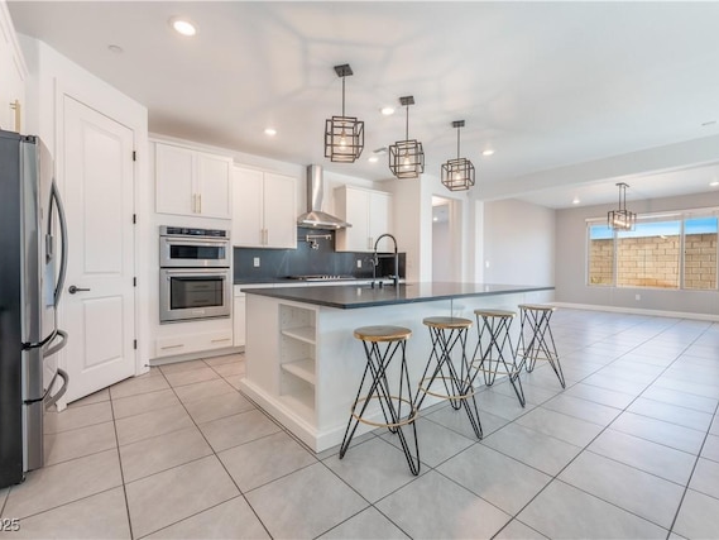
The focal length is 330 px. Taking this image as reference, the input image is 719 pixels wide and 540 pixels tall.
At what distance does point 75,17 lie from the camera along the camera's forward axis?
2.00 m

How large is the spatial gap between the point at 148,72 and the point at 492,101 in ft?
9.58

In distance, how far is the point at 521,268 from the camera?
7.88 metres

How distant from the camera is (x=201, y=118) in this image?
11.0 feet

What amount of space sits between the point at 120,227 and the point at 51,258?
1.19m

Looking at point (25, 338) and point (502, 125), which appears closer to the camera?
point (25, 338)

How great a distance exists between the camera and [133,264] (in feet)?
9.78

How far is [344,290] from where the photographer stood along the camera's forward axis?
254 cm

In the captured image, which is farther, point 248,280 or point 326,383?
point 248,280

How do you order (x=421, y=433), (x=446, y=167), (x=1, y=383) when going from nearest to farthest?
(x=1, y=383), (x=421, y=433), (x=446, y=167)

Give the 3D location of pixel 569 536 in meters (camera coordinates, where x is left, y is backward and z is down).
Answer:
(-0.83, -1.32, 1.05)

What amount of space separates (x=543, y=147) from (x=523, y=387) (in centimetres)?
303

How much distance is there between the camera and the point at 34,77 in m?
2.22

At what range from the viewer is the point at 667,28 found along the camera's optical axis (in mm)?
2125

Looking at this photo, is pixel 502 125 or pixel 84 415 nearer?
pixel 84 415

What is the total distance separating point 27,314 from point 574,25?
11.3 feet

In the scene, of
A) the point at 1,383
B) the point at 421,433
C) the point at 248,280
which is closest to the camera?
the point at 1,383

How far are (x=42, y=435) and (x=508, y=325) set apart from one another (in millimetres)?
3243

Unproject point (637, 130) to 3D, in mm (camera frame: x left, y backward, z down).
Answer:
(-3070, -3721, -1538)

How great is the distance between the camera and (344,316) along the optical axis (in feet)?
6.70

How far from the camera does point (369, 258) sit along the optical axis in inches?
235

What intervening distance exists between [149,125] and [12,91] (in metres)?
1.66

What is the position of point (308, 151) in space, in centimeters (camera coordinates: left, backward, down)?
(67, -432, -156)
